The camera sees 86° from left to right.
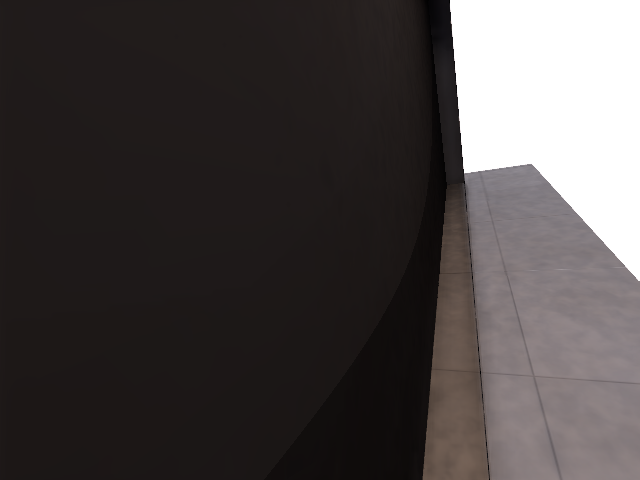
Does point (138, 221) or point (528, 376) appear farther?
point (528, 376)

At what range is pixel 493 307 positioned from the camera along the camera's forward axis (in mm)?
930

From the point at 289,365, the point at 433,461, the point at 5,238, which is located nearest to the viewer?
the point at 5,238

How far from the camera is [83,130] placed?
3.91 inches

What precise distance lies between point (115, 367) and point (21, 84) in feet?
0.264

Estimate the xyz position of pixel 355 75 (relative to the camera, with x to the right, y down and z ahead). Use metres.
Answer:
(0.039, -0.181, 0.375)

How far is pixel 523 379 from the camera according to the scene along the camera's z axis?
69.7cm

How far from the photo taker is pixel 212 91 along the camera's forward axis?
0.153 metres

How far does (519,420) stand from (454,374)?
0.150m

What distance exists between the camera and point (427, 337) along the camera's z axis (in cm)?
75.4

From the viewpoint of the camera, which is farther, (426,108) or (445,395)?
(426,108)

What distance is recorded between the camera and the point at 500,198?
5.576ft

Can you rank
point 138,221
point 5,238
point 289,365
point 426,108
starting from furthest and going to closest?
point 426,108 → point 289,365 → point 138,221 → point 5,238

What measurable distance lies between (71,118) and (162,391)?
9.0cm

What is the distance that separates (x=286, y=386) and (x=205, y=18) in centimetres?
18.8

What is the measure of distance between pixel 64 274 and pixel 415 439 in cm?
57.7

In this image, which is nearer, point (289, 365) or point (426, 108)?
point (289, 365)

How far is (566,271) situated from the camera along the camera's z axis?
1.007 metres

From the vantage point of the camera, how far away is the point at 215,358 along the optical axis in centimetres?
14.2

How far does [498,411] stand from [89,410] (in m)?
0.734

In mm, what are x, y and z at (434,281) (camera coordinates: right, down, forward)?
(331, 120, 987)

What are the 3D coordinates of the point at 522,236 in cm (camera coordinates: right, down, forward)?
(75.6, -1.3, 127.3)

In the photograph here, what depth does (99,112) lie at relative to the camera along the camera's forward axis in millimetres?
104
